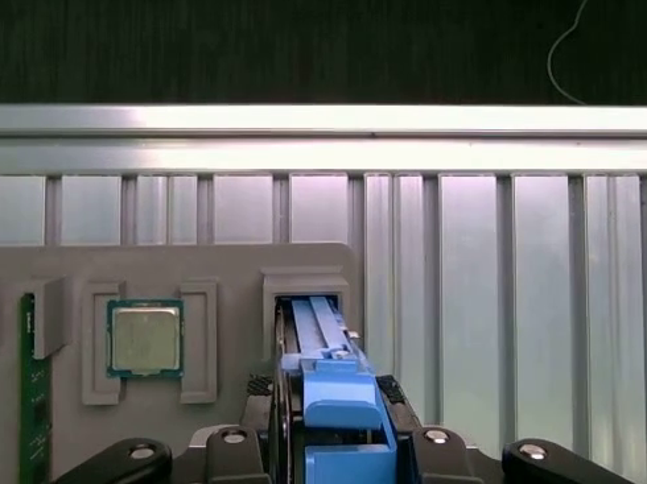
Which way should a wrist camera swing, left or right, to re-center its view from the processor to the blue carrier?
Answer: Right
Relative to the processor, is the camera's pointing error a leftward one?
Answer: No
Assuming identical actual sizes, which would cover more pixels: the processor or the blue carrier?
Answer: The blue carrier
